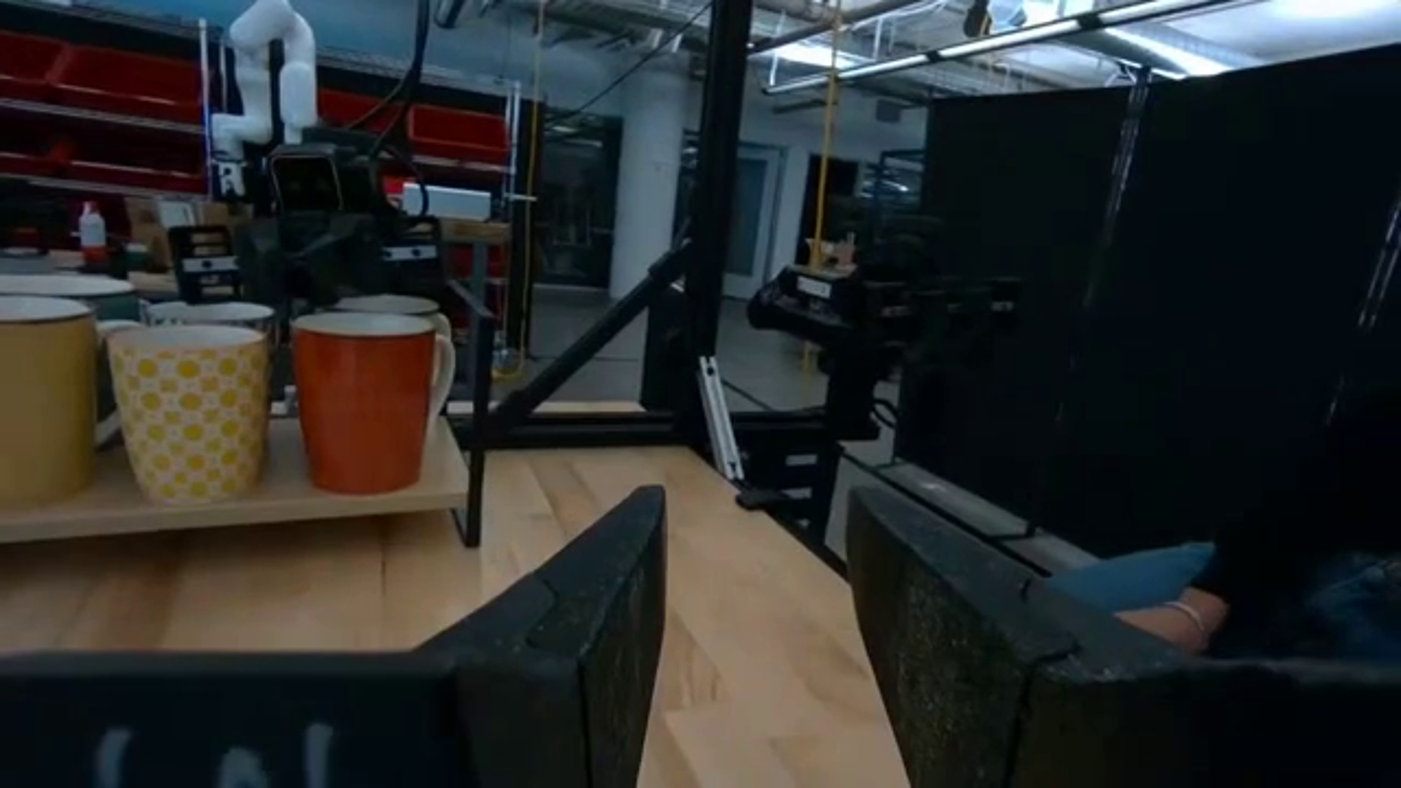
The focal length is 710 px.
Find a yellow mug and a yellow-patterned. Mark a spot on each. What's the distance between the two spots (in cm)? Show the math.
Yellow mug: pixel (51, 331), depth: about 42.1 cm
Yellow-patterned: pixel (187, 368), depth: about 43.1 cm
Difference across the image: about 7.7 cm
Depth difference = 43.1 - 42.1 = 1.0 cm
Distance = sqrt(difference across the image^2 + depth difference^2) = sqrt(7.7^2 + 1.0^2) = 7.8 cm
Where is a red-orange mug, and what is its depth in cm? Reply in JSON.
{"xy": [373, 360], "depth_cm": 47.2}
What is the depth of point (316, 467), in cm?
50.1
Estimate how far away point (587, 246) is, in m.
4.73
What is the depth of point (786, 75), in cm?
471.6
